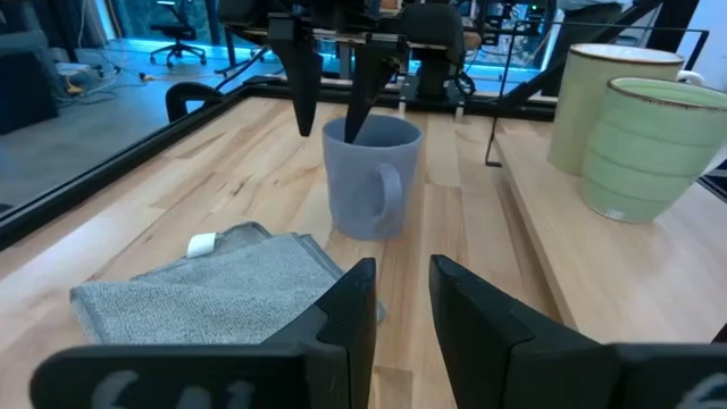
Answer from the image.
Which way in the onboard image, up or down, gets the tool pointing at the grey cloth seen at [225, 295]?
Down

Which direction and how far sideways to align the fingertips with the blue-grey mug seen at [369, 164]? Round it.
0.01 meters to the left

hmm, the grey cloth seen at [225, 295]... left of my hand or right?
Left

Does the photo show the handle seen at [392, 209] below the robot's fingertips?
No

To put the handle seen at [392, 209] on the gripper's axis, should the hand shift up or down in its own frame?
Down

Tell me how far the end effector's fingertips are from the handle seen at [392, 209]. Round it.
Approx. 0.20 meters

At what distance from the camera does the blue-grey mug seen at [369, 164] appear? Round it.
Approx. 0.30 meters

